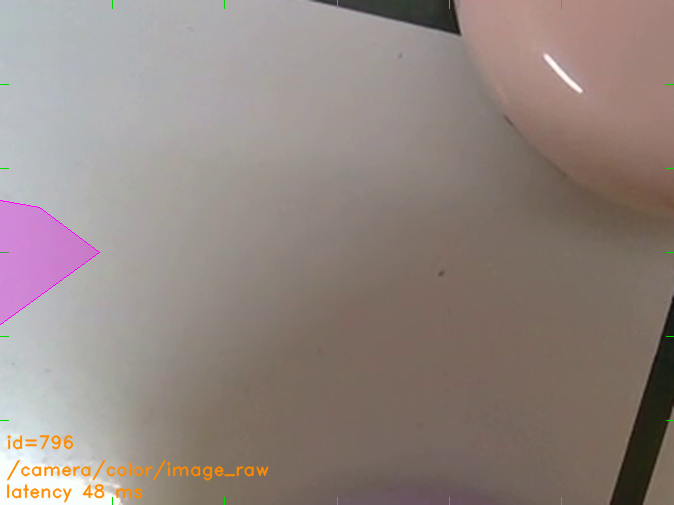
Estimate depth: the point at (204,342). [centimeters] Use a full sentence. As far as I can tell, the point at (204,342) is 9.0cm from the camera.
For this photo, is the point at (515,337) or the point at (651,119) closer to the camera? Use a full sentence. When the point at (515,337) and the point at (651,119) are compared by distance to the camera, the closer is the point at (651,119).
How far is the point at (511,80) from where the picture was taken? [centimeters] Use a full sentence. From where the picture was taken, the point at (511,80) is about 7.0cm away.
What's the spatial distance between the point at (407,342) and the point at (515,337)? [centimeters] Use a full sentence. The real-world distance between the point at (407,342) and the point at (515,337) is approximately 1.2cm.
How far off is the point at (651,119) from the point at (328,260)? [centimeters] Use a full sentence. The point at (651,119) lies at a distance from the point at (328,260) of about 3.8cm.
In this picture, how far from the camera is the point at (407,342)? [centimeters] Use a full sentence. The distance between the lens and the point at (407,342) is 8.8cm.
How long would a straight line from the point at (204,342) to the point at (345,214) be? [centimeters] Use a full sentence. distance from the point at (204,342) to the point at (345,214) is roughly 2.2cm
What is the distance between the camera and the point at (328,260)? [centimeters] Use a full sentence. The camera sees the point at (328,260) at a depth of 8.7cm.
